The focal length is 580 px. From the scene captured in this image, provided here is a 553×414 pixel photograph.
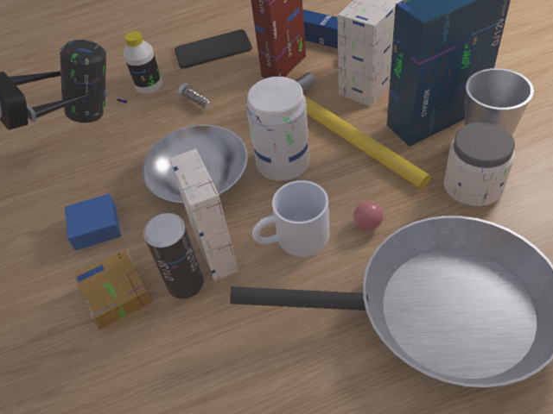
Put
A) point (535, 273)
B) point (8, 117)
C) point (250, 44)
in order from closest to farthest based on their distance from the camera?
1. point (535, 273)
2. point (8, 117)
3. point (250, 44)

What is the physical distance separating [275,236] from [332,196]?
126 mm

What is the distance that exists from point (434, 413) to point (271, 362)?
0.657 feet

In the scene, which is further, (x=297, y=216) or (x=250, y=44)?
(x=250, y=44)

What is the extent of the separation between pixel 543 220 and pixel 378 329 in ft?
1.01

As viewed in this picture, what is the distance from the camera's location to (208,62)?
1.15 m

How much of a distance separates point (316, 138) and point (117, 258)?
384 mm

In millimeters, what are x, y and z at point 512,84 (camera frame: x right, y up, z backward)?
(350, 183, -885)

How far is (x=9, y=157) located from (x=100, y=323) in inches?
16.76

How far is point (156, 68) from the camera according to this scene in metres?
1.09

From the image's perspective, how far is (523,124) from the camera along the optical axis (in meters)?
0.96

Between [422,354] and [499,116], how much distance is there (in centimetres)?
35.8

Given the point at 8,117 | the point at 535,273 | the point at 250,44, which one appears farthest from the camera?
the point at 250,44

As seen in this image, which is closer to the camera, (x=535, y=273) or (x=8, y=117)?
(x=535, y=273)

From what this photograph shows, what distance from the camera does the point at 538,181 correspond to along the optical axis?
2.898 ft

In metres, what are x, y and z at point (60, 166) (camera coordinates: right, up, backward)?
(-0.378, 0.072, -1.003)

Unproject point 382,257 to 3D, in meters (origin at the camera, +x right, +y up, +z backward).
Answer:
(0.140, -0.067, -0.784)

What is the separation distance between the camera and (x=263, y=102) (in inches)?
32.82

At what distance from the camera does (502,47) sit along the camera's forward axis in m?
1.09

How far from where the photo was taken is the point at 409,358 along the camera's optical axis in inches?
27.71

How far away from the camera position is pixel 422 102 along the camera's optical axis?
89.0 centimetres

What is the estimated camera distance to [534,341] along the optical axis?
0.72m
